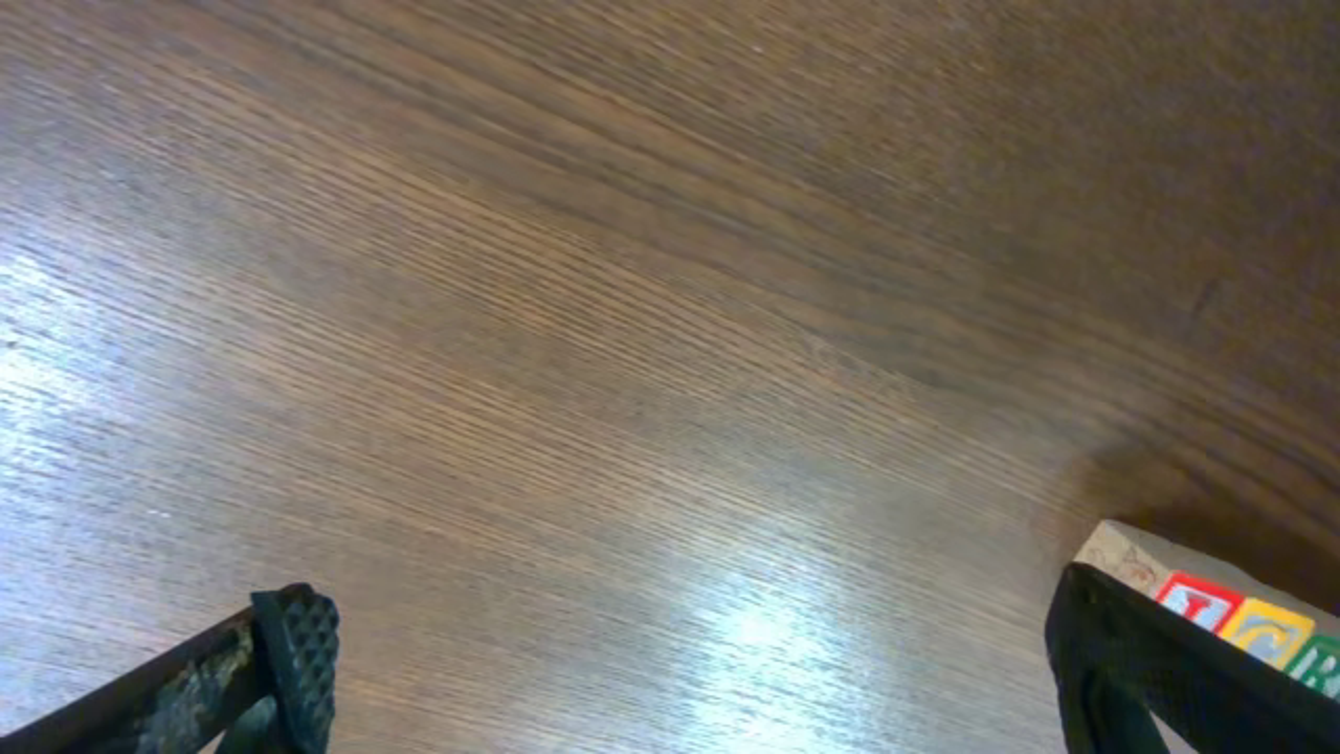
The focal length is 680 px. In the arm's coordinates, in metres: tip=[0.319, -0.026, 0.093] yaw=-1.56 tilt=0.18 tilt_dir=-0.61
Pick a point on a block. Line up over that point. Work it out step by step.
Block: at (1267, 629)
Going straight down, the gripper lands at: (630, 383)
Gap right in the image ≈ 0.197 m
Gap up in the image ≈ -0.077 m
Image right, in the arm's axes = (cos(yaw), sin(yaw)) = (cos(-1.56), sin(-1.56)) = (0.011, -1.000)
Image up, in the arm's axes = (-sin(yaw), cos(yaw)) = (1.000, 0.011)
Move = gap right × image right + gap up × image up = 0.197 × (0.011, -1.000) + (-0.077) × (1.000, 0.011) = (-0.075, -0.198) m
New position = tip + move = (0.319, -0.026) + (-0.075, -0.198) = (0.244, -0.224) m
Length of the move = √((-0.075)² + (-0.198)²) = 0.212 m
Lined up to begin with (within 0.02 m)? 0.212 ≥ 0.02, so no
